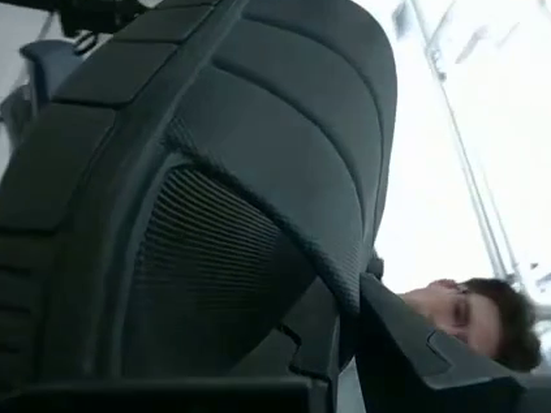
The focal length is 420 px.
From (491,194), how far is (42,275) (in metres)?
2.953

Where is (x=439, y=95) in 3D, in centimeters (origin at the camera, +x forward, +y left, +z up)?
(318.4, -126.7, 85.2)

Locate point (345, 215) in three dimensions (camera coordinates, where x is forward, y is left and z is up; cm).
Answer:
(9.5, -1.6, -0.2)

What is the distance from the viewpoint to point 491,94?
2887mm

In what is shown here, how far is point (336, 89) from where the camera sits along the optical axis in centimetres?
10.7

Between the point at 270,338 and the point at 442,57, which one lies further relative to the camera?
the point at 442,57

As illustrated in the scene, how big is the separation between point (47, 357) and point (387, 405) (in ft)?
0.189

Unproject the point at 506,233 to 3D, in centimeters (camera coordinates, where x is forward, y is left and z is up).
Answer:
(249.6, -142.4, -16.9)

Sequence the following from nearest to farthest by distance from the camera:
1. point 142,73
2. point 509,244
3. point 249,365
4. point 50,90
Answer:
point 249,365
point 142,73
point 50,90
point 509,244

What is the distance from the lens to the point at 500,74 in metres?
2.851

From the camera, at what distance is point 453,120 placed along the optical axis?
3.007 m

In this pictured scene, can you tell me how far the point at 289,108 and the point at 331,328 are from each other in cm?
4.9

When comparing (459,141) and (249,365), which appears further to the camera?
(459,141)

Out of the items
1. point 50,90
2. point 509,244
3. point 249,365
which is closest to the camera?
point 249,365

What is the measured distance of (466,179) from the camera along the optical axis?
9.081ft

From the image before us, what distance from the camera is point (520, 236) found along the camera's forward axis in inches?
98.40

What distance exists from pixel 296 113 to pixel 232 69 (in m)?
0.017

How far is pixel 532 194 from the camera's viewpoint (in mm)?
2527

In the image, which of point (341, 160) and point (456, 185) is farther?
point (456, 185)

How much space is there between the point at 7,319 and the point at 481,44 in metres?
3.562

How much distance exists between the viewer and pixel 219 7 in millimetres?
105

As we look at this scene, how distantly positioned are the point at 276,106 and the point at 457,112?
3319 millimetres

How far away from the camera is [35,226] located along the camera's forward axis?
0.250ft
